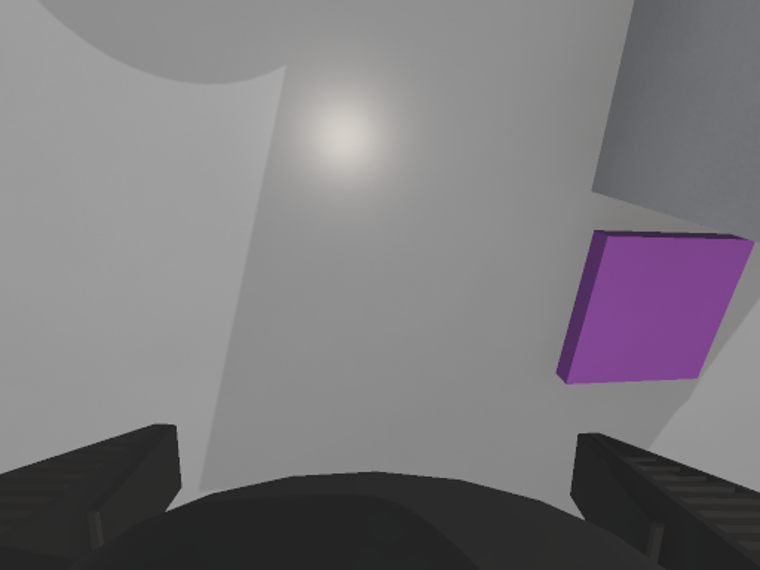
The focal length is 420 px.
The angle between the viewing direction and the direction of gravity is 25 degrees.
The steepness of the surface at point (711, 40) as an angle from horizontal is 90 degrees.
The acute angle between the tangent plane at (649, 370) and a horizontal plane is 0 degrees.
